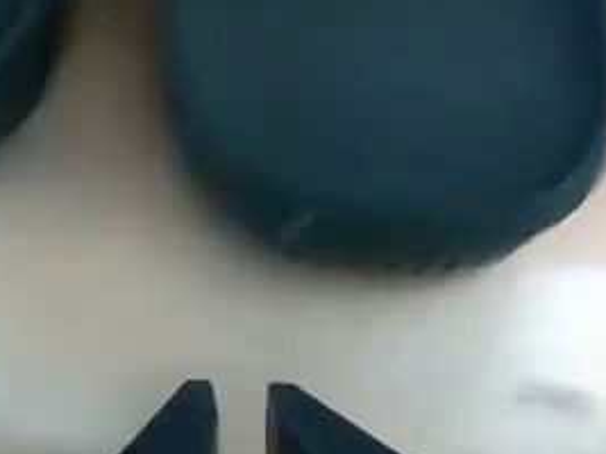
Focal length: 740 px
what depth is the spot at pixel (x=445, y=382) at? 14 cm.
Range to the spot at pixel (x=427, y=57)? 14 cm.
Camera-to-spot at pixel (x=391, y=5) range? 14 cm.
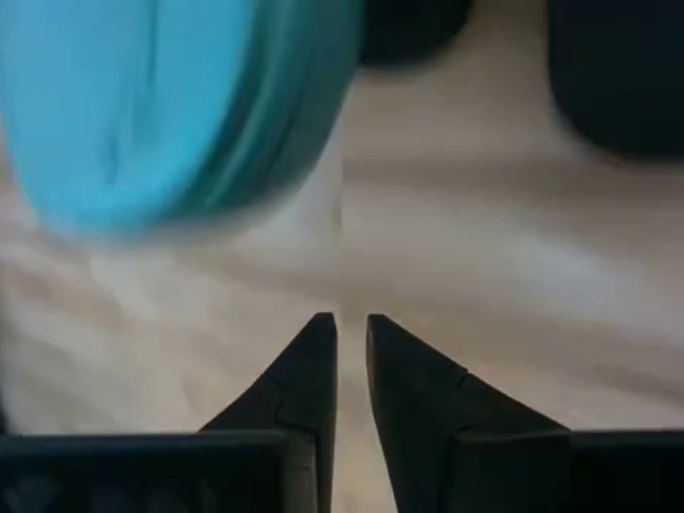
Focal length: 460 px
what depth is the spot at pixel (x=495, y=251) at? 22 cm.
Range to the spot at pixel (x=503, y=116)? 20 cm.
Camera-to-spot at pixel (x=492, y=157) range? 21 cm.
